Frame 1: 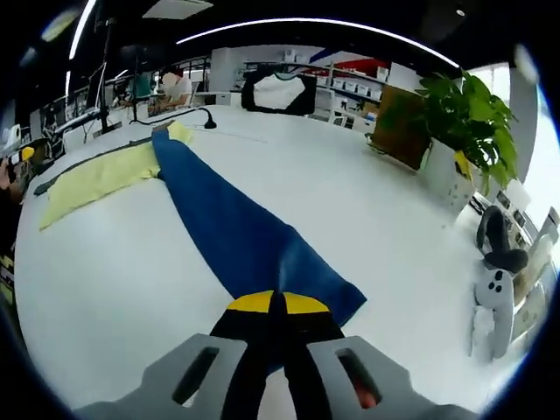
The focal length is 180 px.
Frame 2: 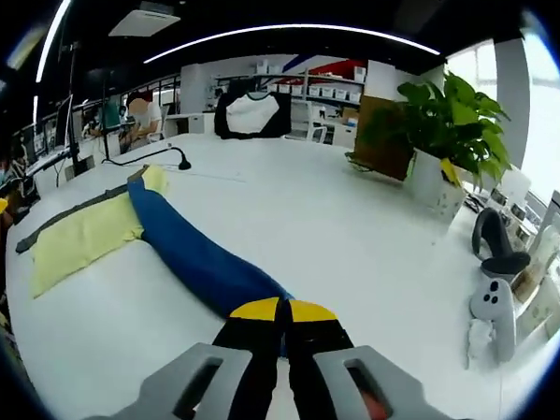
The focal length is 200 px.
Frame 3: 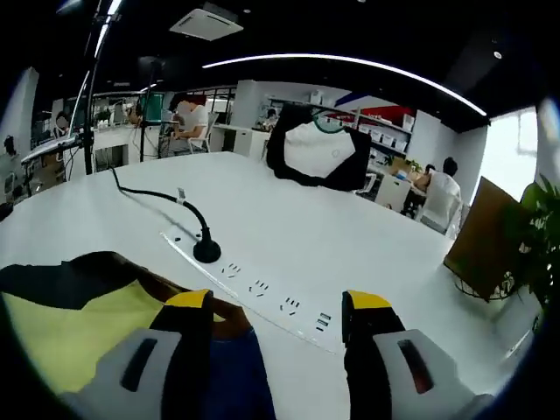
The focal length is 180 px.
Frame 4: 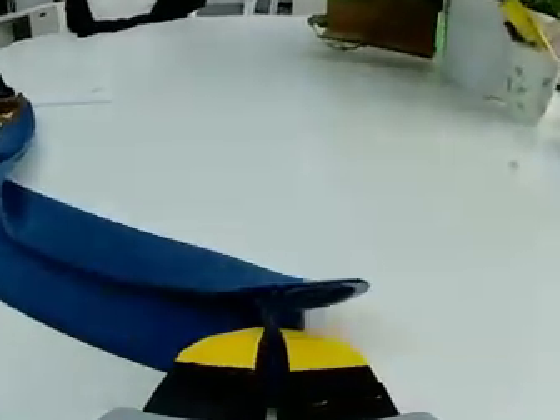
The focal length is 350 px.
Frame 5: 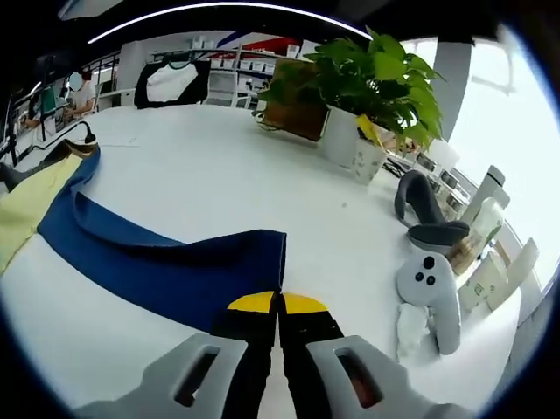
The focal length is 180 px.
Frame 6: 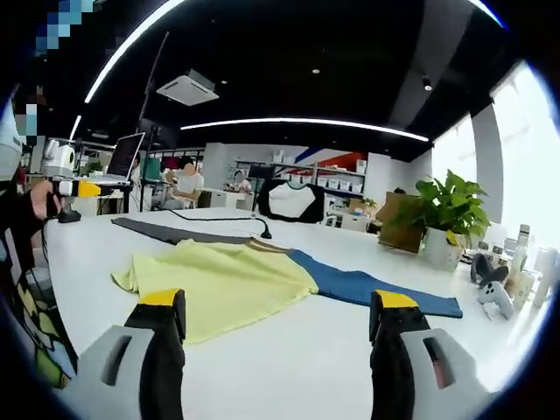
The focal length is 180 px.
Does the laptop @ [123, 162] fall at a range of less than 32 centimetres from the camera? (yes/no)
No.
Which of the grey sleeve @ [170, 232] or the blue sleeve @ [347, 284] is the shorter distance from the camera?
blue sleeve
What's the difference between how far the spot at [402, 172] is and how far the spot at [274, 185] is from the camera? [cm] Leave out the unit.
302.9
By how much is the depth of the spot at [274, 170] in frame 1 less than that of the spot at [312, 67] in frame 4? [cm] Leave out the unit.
14.9
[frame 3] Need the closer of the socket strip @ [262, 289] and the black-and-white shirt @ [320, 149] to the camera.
socket strip
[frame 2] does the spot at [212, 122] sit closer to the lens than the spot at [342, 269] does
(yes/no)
No.
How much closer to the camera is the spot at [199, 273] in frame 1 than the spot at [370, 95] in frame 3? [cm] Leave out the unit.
362.1
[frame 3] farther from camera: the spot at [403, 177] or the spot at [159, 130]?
spot at [403, 177]
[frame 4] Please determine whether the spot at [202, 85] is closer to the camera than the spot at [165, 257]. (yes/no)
No.
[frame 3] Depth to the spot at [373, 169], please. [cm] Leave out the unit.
224.6
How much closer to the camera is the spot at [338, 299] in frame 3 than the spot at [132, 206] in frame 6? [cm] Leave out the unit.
148.2
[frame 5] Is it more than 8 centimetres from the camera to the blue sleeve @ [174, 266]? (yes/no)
Yes.
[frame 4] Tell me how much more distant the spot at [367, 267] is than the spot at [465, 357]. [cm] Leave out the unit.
4.4
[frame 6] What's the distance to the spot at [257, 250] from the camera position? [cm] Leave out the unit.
47.5
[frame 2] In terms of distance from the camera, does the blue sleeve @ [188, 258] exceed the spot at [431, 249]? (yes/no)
No.
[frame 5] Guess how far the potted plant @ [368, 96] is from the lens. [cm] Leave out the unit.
28.7
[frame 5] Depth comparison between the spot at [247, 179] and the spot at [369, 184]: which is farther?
spot at [369, 184]
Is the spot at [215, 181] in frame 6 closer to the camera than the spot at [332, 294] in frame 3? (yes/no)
No.
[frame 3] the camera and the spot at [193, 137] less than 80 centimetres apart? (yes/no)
No.
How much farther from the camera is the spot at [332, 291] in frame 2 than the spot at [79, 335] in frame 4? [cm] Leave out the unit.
6.5
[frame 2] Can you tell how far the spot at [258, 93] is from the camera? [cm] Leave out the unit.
101.7
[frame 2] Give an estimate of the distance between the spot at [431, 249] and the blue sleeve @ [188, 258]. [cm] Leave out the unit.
36.5
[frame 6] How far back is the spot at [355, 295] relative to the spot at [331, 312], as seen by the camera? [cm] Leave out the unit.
4.3
